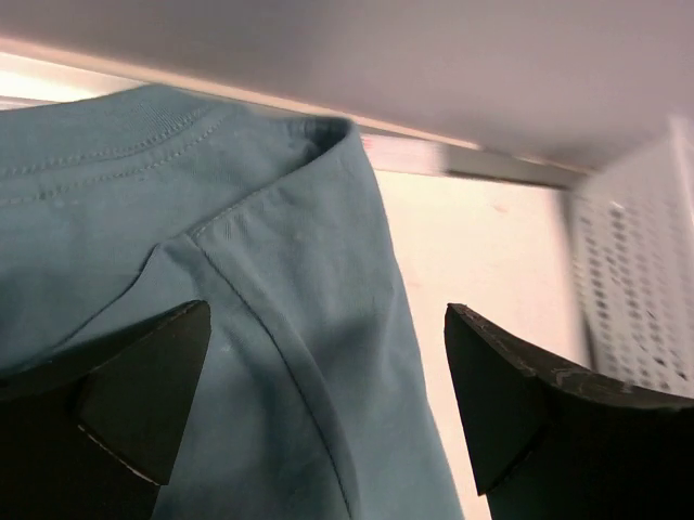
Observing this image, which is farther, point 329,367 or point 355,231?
point 355,231

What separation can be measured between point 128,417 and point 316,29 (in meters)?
0.146

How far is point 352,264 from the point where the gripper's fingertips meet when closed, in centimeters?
5.0

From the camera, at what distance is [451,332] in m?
0.139

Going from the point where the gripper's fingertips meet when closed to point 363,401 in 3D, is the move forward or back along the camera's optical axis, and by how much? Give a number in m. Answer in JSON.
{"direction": "forward", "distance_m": 0.035}

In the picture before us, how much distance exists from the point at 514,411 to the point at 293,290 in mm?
105

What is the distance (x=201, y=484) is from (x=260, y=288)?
72 millimetres

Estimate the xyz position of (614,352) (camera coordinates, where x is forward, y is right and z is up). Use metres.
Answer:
(0.401, 0.262, -0.084)

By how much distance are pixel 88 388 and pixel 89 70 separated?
12.8 cm

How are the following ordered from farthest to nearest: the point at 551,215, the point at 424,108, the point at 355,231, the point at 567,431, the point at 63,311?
the point at 551,215 → the point at 424,108 → the point at 355,231 → the point at 63,311 → the point at 567,431

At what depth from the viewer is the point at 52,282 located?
0.426 ft

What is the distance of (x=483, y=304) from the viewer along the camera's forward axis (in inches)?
11.36

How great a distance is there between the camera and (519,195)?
35.6cm

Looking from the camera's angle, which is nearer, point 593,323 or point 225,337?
point 225,337

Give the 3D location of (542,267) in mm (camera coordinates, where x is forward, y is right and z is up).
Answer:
(366, 176, -3)

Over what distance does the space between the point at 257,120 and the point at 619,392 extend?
0.562 feet

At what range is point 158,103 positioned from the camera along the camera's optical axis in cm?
16.8

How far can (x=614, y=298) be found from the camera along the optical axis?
0.393 meters

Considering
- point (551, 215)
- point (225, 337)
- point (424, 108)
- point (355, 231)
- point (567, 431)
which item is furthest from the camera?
point (551, 215)

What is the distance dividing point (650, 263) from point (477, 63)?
0.274m

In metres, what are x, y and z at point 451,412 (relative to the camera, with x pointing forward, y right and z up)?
(0.247, 0.066, -0.086)

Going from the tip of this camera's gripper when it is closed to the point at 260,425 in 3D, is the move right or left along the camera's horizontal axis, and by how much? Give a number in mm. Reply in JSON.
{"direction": "left", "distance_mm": 24}

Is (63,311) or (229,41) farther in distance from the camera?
(229,41)

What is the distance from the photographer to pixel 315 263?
0.184m

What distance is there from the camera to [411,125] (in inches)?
10.75

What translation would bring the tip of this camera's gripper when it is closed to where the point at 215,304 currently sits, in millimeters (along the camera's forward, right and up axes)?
(9, -41, 2)

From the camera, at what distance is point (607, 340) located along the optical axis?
404mm
